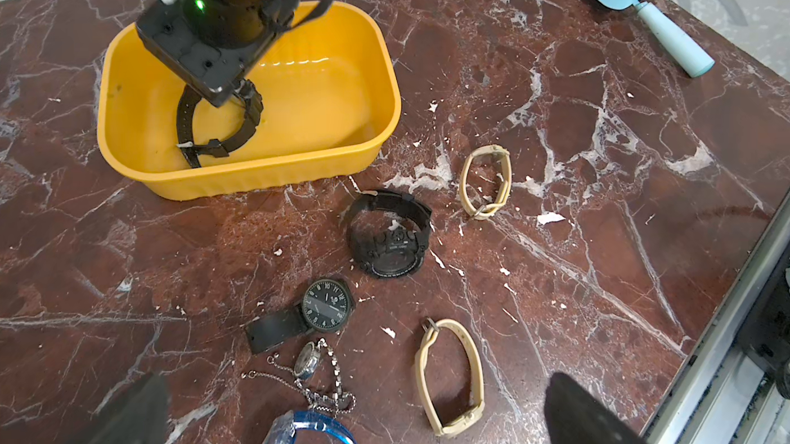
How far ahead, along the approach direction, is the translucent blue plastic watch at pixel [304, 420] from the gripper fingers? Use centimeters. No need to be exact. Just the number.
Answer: 10
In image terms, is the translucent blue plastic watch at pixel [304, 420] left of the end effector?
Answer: yes
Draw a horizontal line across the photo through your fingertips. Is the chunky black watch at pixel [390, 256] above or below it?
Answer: above
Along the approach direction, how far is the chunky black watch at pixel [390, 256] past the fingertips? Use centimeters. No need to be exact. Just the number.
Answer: 18
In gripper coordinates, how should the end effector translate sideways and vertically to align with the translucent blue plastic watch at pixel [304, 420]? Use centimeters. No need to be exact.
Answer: left by 4, then down by 16
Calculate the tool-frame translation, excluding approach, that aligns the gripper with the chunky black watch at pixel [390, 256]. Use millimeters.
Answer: right by 24, then down by 100
